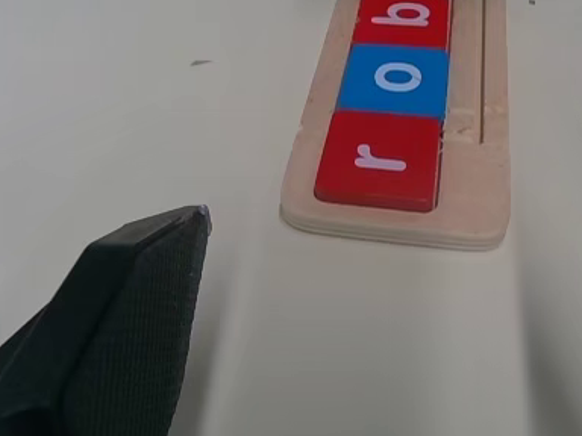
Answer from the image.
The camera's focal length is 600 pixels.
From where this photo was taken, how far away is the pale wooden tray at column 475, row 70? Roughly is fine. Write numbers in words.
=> one hundred ninety-seven millimetres
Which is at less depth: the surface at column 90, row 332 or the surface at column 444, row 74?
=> the surface at column 90, row 332
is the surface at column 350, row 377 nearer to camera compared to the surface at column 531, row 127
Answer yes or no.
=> yes
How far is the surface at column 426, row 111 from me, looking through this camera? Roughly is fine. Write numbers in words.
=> one hundred seventy-nine millimetres
